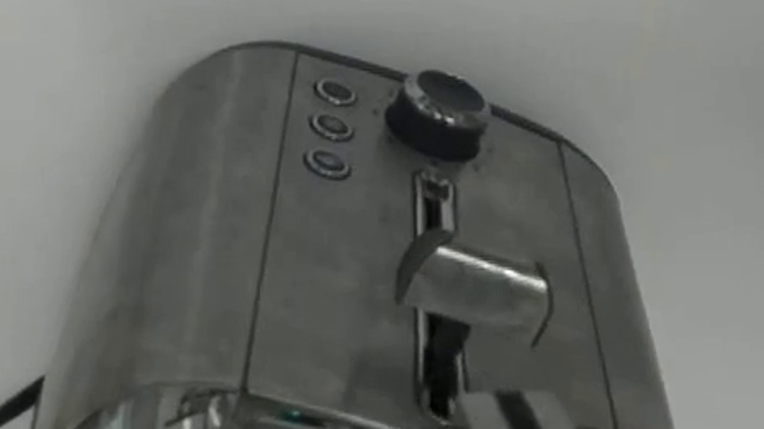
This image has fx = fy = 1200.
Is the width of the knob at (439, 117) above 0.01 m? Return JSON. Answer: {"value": true}
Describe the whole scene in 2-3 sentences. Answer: A silver metal toaster fills most of the frame, seen at a tilt against a plain pale grey background. Its end panel has three round buttons, a dial and a wide curved lever in a vertical slot. A dark strip shows at the lower left edge of the image.
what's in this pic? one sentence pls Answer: A close, tilted view of the control end of a brushed-metal toaster against a pale background.
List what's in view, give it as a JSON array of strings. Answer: ["toaster", "round control knob", "three round buttons", "curved metal lever", "vertical lever slot", "dark strip at lower left", "pale background"]
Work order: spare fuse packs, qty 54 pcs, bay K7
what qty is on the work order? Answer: 54 pcs
